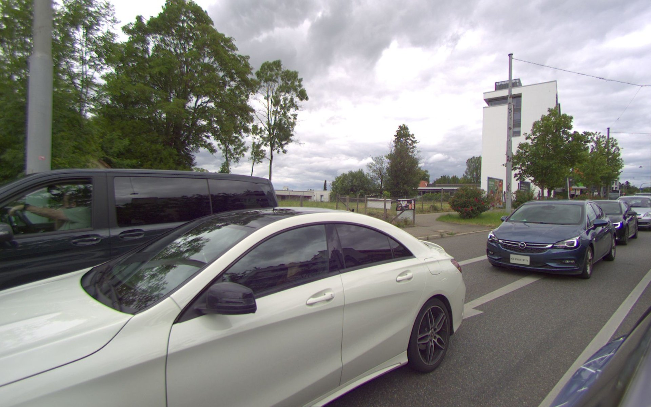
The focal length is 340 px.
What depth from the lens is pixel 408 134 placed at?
64.8 m

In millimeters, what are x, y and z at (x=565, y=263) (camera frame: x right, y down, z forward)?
(4402, 1110, 6055)

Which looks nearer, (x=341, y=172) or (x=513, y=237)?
(x=513, y=237)

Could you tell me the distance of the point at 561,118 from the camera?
26468mm

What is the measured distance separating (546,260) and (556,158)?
25737 mm

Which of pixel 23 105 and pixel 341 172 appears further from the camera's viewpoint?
pixel 341 172

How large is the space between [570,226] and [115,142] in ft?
75.3

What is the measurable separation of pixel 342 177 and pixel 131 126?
1542 inches

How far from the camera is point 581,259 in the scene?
596cm

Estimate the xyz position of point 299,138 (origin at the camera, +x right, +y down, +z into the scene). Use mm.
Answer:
(-2271, -6177, 35314)

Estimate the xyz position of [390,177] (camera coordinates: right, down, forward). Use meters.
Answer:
(12.83, -3.96, 62.07)

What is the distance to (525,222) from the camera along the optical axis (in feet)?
23.0

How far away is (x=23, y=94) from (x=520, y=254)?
36.8 ft

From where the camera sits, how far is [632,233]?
1105 centimetres

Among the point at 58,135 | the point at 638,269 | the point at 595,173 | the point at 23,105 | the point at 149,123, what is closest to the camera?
the point at 638,269

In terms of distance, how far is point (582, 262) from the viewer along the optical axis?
606 centimetres

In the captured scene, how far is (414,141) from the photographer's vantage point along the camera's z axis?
223 feet

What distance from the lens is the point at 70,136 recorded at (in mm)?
9796

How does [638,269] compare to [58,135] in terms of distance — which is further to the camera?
[58,135]

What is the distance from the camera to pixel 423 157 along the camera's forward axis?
60.3m

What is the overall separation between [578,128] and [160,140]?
3142 cm

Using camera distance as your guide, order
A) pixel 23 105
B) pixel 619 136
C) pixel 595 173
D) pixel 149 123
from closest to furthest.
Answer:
pixel 23 105 → pixel 149 123 → pixel 595 173 → pixel 619 136

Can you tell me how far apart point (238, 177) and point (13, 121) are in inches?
268
